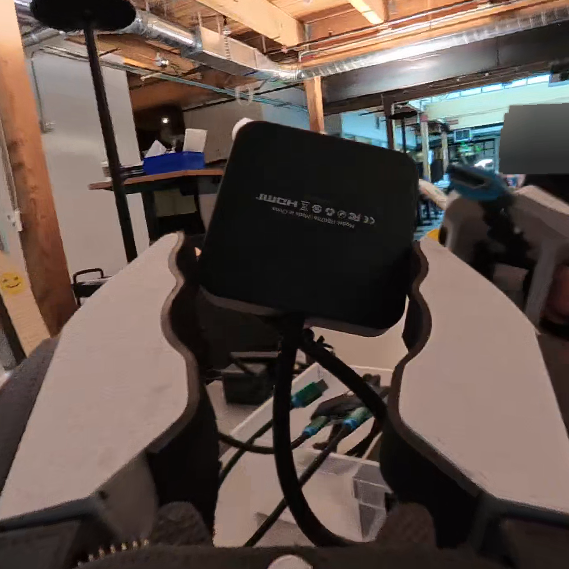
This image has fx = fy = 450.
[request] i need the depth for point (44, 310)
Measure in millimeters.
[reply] The camera sees point (44, 310) at a depth of 2999 millimeters.
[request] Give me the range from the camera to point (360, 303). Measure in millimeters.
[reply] The distance from the camera to point (360, 303) is 129 millimeters.
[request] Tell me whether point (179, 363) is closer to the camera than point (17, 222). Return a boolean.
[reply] true
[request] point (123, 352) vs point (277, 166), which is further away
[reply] Comparing point (277, 166) and point (123, 352), the more distant object is point (277, 166).
